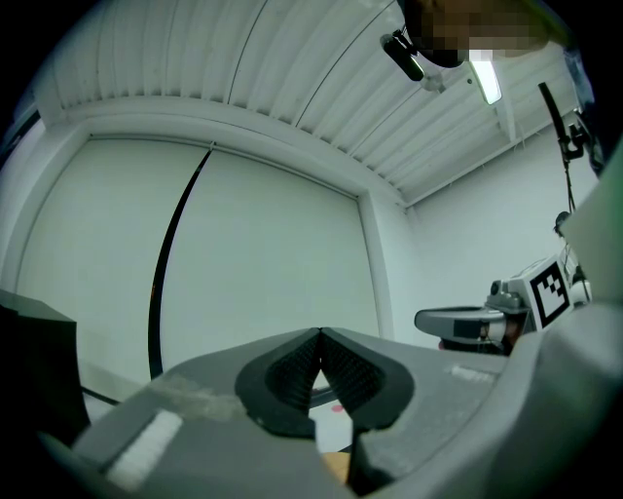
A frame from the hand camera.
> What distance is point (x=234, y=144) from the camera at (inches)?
41.3 in
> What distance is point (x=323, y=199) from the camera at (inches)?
56.6 in
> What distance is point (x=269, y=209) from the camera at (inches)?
43.9 in
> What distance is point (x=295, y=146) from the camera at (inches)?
45.6 in
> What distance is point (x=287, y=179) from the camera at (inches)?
51.4 in
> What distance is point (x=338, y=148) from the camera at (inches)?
57.3 in
